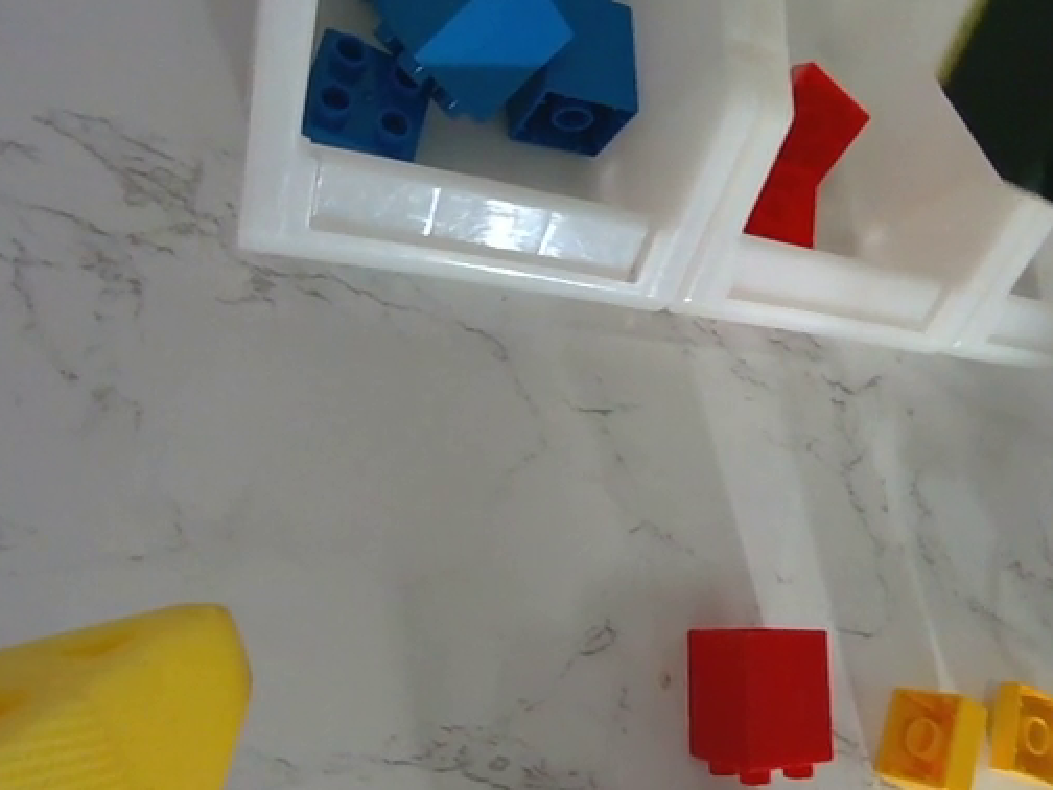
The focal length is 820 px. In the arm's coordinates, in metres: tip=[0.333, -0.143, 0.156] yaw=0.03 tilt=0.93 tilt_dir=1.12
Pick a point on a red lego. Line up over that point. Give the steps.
Red lego: pixel (759, 699)
Going straight down, the gripper lands at: (368, 635)
Error right in the image ≈ 0.104 m
Error up in the image ≈ -0.016 m
Image right, in the arm's axes = (cos(yaw), sin(yaw)) = (cos(0.03), sin(0.03)) = (1.000, 0.030)
Image up, in the arm's axes = (-sin(yaw), cos(yaw)) = (-0.030, 1.000)
Move = error right × image right + error up × image up = 0.104 × (1.000, 0.030) + (-0.016) × (-0.030, 1.000) = (0.104, -0.013) m
New position = tip + move = (0.333, -0.143) + (0.104, -0.013) = (0.437, -0.156) m
Length of the move = √(0.104² + (-0.013)²) = 0.105 m
Lined up already (within 0.02 m)? 0.105 ≥ 0.02, so no
